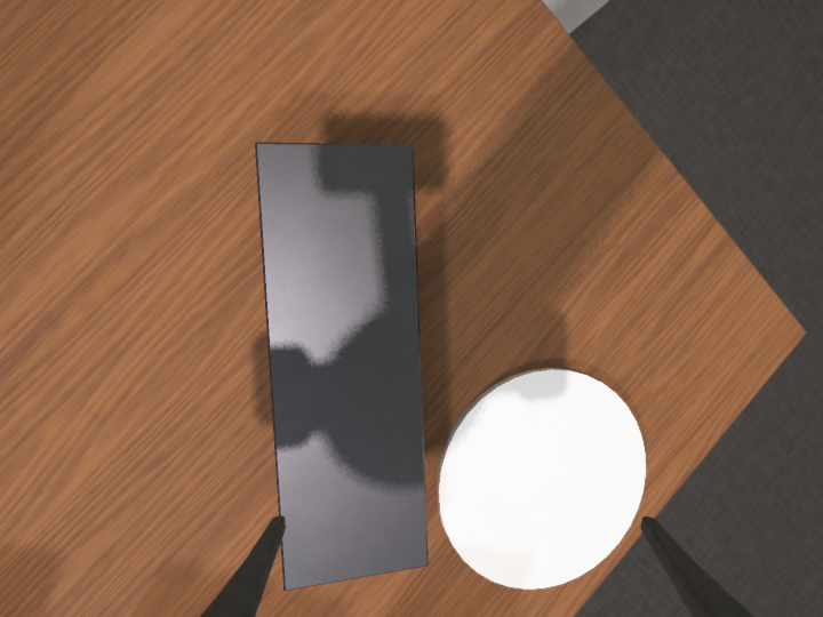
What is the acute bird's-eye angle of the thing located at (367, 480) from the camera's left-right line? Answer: 88 deg
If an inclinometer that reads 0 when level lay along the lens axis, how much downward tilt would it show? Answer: 76 deg
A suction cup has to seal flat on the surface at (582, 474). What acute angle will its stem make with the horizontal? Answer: 90 deg
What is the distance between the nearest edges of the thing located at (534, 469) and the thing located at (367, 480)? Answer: 1.0 cm
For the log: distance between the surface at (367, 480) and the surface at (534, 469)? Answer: 8.1 cm
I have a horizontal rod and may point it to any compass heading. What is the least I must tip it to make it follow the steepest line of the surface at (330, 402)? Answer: 0 deg
